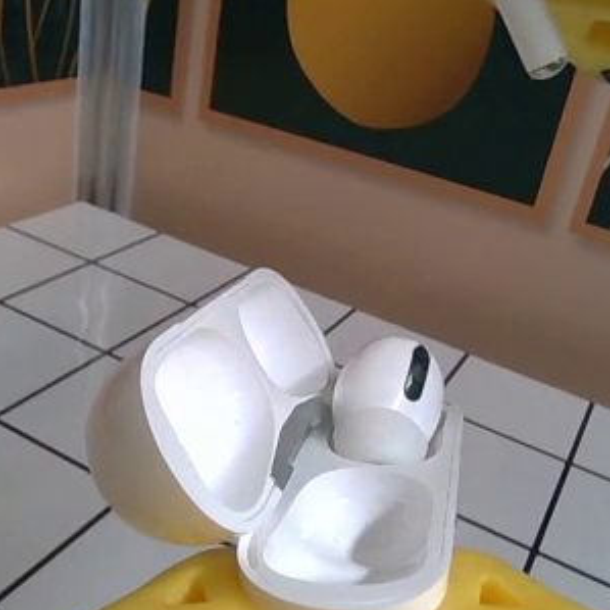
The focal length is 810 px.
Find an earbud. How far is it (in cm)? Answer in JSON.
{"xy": [386, 415], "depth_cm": 10.2}
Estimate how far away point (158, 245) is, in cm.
71.8
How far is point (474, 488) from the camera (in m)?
0.49
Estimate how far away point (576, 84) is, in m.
0.60
